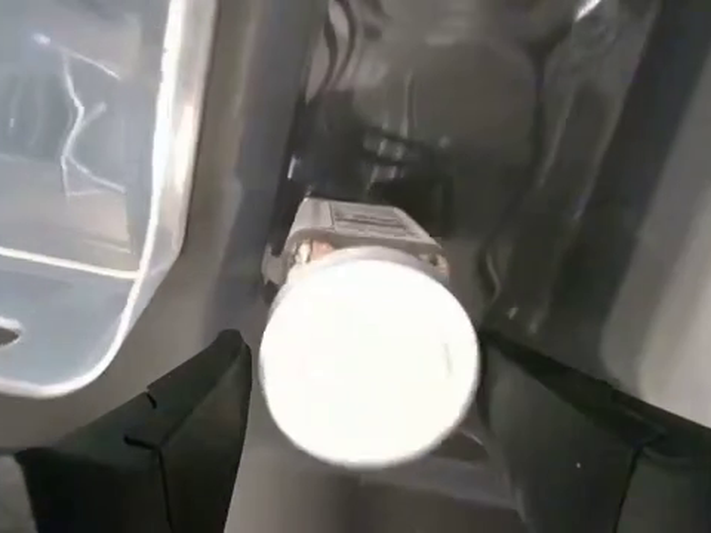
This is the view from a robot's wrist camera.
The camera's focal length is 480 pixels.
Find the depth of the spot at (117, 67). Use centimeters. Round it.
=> 18
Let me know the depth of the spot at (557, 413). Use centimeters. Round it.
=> 8
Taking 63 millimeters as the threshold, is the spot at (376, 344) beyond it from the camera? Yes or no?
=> yes
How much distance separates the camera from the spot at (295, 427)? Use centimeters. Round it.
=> 9
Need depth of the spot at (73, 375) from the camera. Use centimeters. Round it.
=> 13
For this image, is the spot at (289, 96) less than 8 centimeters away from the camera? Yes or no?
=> no
